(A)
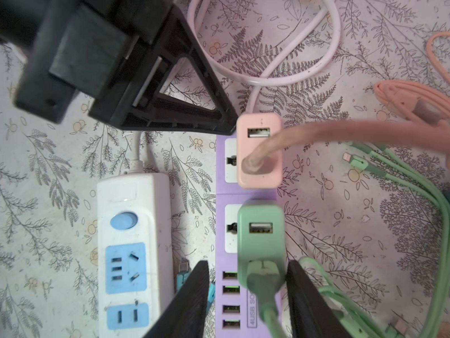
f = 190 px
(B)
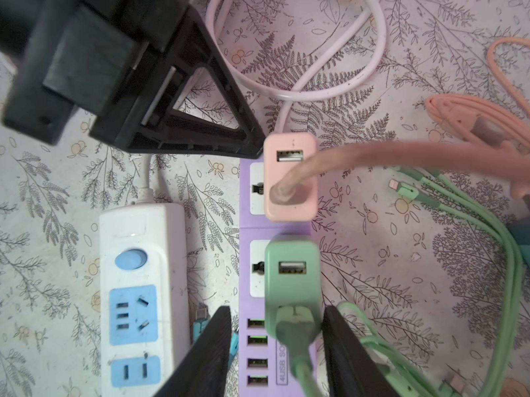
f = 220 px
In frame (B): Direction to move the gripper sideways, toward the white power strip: left.
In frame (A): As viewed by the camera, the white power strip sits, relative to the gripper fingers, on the left.
